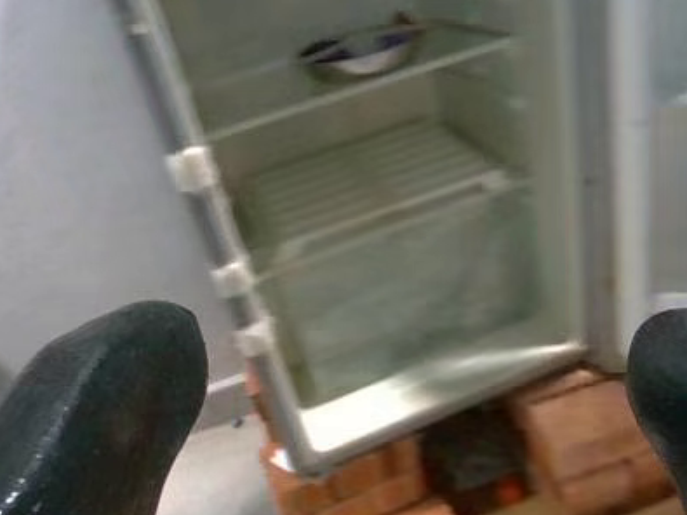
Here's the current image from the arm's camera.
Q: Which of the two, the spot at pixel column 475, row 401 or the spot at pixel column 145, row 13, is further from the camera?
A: the spot at pixel column 475, row 401
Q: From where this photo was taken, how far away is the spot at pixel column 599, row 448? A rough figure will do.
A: approx. 88 centimetres
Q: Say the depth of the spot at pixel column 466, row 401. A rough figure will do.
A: approx. 93 centimetres
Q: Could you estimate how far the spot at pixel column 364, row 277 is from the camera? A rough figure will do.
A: approx. 90 centimetres
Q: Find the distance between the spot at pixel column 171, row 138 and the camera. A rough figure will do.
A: approx. 67 centimetres
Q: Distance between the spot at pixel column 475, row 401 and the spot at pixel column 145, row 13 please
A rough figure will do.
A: approx. 61 centimetres
